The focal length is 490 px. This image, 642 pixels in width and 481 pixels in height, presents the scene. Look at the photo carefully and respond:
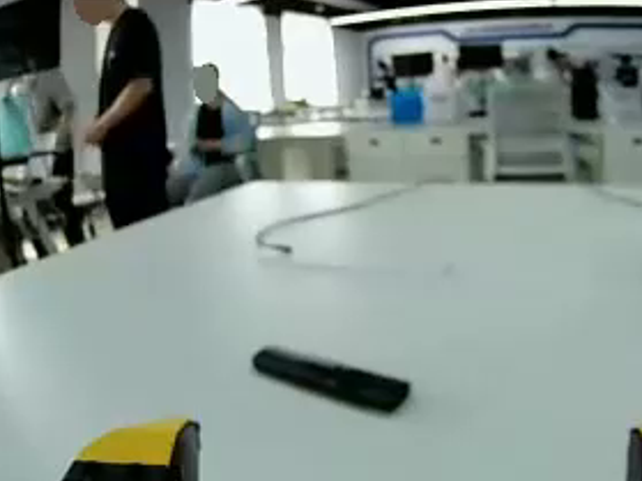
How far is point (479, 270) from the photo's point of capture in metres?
0.611

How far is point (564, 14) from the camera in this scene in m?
4.669

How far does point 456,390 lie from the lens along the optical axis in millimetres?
374

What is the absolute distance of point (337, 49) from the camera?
18.040 feet

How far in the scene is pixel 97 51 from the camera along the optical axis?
397.8 centimetres

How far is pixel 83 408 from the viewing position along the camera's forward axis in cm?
38.7

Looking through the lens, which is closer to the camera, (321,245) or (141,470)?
(141,470)

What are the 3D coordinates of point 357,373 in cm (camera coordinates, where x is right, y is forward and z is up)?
(2.8, 39.4, -11.1)

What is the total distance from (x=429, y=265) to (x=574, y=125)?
2.311 metres

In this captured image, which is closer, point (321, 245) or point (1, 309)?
point (1, 309)

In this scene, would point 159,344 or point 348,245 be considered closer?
point 159,344

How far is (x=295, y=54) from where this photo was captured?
547.8 cm

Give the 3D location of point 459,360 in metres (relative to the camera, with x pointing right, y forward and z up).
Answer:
(0.121, 0.418, -0.110)

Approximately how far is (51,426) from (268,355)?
8.46 inches

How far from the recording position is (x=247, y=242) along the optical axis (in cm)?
84.1

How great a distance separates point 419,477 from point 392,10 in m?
5.726

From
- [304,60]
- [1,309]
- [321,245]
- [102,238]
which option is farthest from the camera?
[304,60]

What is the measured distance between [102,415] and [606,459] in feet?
1.287

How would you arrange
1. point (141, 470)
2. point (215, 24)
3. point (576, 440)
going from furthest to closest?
point (215, 24) → point (576, 440) → point (141, 470)

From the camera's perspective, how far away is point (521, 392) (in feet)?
1.161

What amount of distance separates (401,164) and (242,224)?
1977mm

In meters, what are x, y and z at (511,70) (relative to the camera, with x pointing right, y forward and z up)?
(2.008, 4.693, 1.817)

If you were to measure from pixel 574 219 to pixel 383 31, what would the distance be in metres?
5.278
